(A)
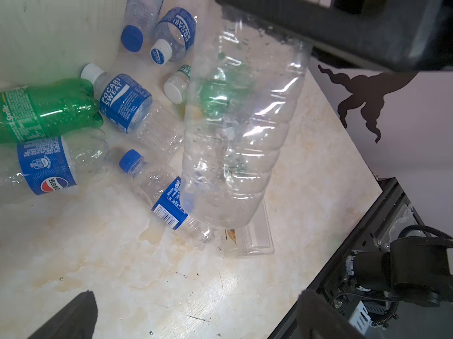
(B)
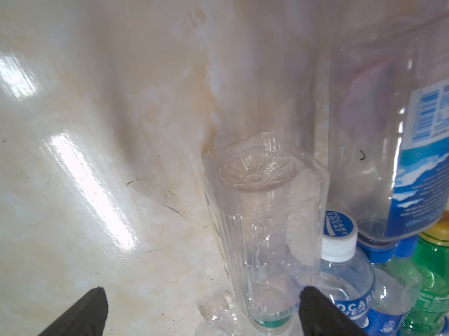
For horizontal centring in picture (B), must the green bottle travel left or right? left
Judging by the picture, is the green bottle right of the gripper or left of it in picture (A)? left
